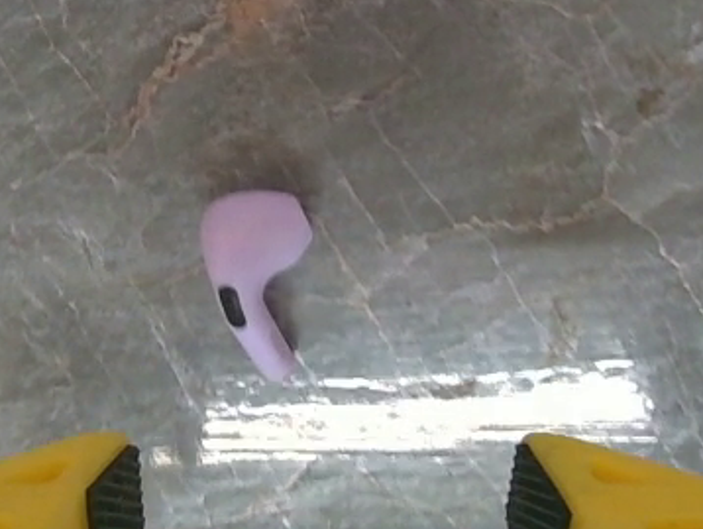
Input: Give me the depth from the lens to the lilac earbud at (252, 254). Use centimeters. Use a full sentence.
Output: The distance between the lens and the lilac earbud at (252, 254) is 11.0 cm.
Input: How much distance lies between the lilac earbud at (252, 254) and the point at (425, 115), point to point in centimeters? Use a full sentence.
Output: The straight-line distance between the lilac earbud at (252, 254) and the point at (425, 115) is 3.2 cm.
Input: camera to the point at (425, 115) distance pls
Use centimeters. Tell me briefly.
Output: The point at (425, 115) is at a depth of 11.2 cm.
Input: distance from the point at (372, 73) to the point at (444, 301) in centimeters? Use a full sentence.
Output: Going straight from the point at (372, 73) to the point at (444, 301) covers 3.8 cm.
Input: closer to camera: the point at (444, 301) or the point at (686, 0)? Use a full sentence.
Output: Of the point at (444, 301) and the point at (686, 0), the lower depth value goes to the point at (686, 0).
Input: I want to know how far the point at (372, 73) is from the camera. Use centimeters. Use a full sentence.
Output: The point at (372, 73) appears at a camera distance of 11.0 cm.
